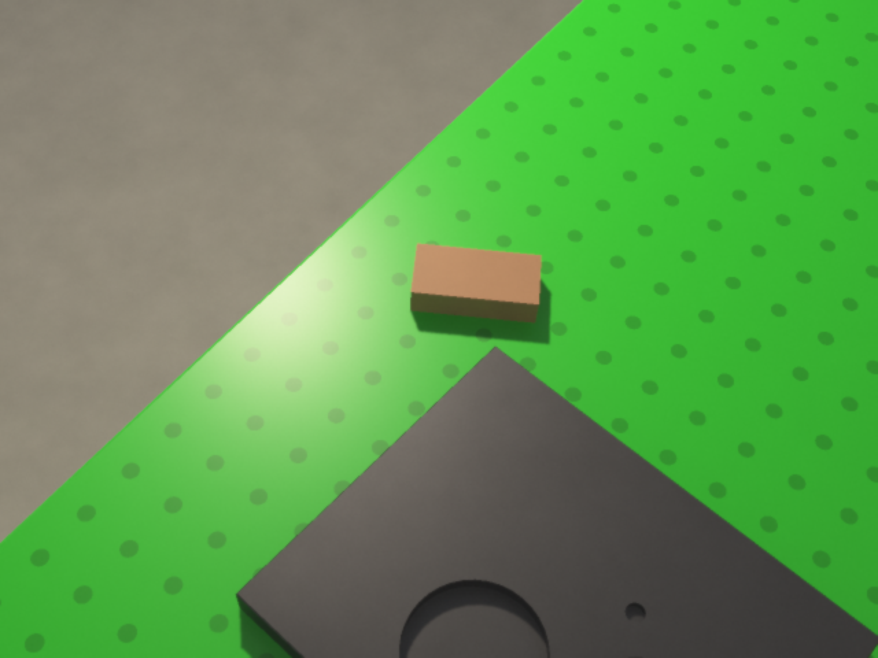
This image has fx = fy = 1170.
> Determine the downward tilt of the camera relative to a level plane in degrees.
57
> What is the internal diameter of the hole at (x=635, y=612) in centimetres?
0.7
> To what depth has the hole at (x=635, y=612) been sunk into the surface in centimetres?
0.3
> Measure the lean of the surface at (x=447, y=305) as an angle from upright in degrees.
0
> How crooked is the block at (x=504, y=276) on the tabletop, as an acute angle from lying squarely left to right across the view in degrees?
5
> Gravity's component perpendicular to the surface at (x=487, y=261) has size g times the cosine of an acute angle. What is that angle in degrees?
0
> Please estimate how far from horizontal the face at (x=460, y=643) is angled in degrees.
0
